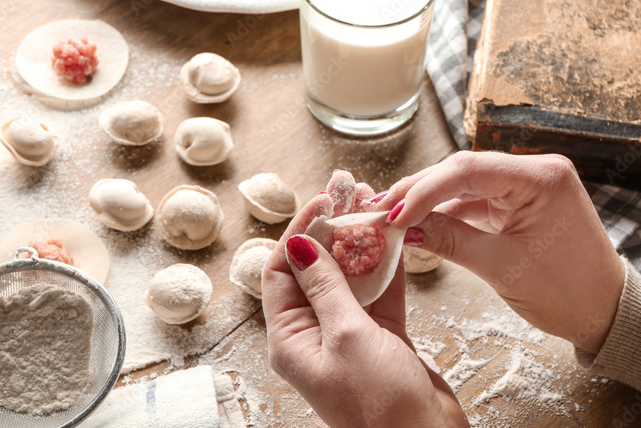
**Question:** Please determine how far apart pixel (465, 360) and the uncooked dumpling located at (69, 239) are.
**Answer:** Roughly 27.0 cm.

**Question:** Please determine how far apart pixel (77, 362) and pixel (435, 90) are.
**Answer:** Roughly 31.9 cm.

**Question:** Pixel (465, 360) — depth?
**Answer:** Roughly 53.8 cm.

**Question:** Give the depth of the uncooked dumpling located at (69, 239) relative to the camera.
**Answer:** Roughly 55.7 cm.

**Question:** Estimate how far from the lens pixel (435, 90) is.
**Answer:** Roughly 62.7 cm.

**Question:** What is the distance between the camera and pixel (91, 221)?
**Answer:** Roughly 57.1 cm.

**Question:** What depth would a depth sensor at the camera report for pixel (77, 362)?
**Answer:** Roughly 49.9 cm.

